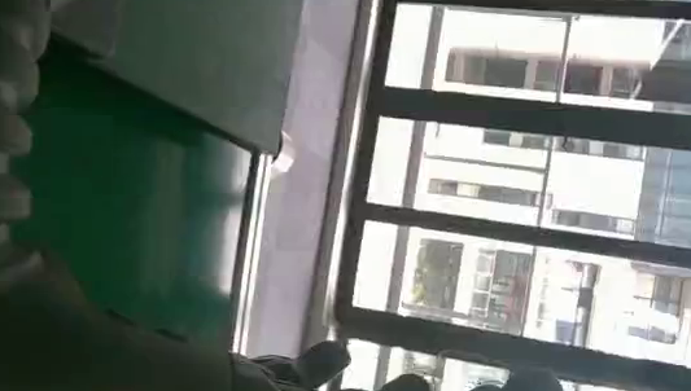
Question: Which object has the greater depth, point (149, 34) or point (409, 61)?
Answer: point (409, 61)

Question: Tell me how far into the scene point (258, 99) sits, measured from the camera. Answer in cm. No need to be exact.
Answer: 67

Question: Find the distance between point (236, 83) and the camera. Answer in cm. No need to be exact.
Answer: 63

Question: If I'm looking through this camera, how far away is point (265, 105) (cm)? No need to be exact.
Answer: 69

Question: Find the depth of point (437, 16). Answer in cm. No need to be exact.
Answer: 241

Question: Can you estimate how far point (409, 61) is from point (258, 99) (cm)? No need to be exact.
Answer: 183

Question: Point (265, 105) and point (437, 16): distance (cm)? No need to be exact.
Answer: 191

